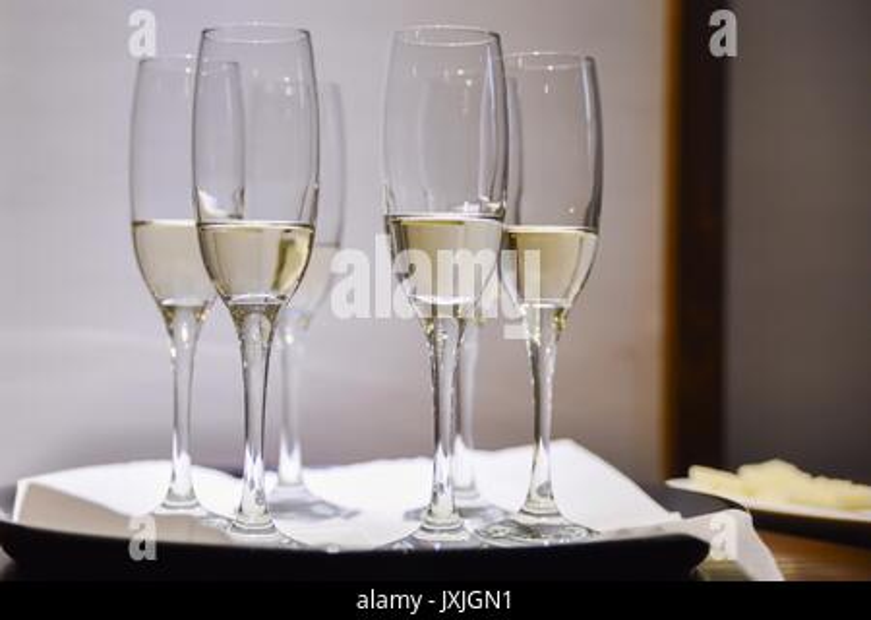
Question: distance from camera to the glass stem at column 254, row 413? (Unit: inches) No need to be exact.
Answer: 33 inches

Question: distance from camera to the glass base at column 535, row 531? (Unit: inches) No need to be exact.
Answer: 35 inches

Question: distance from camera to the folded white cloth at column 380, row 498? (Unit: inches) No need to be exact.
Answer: 39 inches

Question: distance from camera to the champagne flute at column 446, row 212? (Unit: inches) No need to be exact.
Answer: 32 inches

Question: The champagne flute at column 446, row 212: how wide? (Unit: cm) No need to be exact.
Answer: 5 centimeters

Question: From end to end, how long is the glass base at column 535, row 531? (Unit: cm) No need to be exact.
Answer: 5 centimeters

